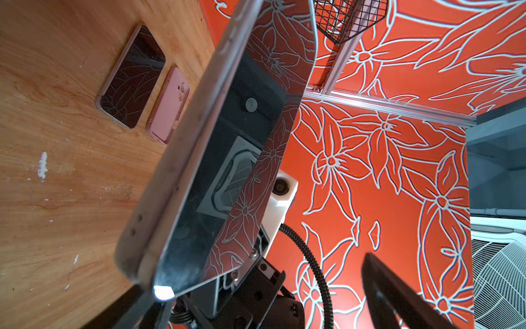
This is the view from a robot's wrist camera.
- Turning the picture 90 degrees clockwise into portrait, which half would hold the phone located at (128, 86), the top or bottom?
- Top
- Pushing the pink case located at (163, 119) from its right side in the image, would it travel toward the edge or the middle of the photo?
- The edge
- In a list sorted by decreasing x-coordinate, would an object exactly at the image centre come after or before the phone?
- Before
